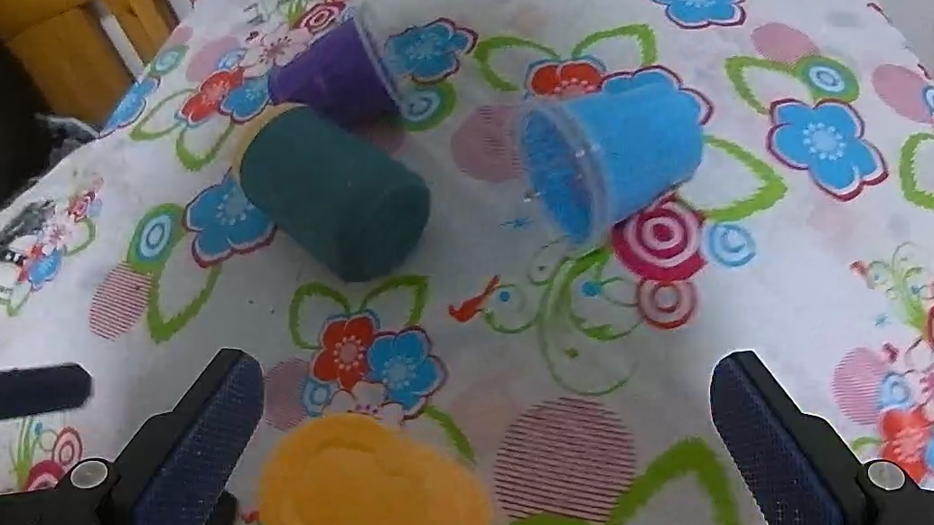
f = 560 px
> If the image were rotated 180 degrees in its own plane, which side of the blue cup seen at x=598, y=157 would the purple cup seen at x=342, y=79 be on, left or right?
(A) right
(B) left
A
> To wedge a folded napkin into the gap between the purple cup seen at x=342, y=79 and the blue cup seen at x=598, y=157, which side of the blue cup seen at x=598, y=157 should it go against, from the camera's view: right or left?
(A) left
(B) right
A
